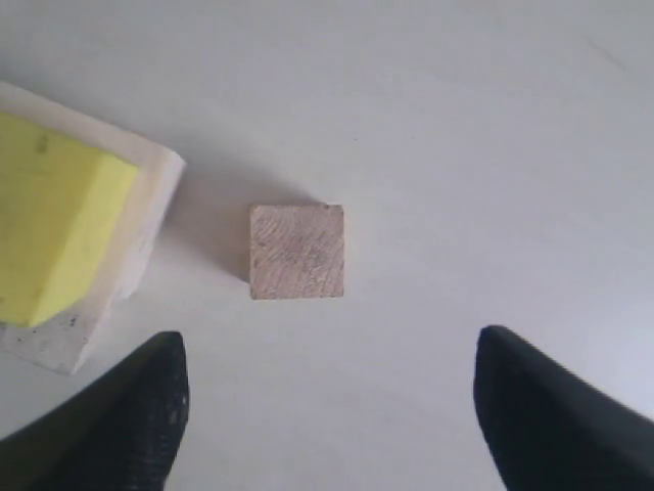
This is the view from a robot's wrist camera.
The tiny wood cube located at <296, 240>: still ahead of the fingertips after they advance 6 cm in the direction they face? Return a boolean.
true
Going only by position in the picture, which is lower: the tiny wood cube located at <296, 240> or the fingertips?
the fingertips
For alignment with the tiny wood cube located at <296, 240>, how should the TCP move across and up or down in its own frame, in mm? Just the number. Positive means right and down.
[-15, 25]
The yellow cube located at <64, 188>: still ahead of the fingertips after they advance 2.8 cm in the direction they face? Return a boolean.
true
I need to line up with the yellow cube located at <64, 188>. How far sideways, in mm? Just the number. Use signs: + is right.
-83
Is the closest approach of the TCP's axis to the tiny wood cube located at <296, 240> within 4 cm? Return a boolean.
true
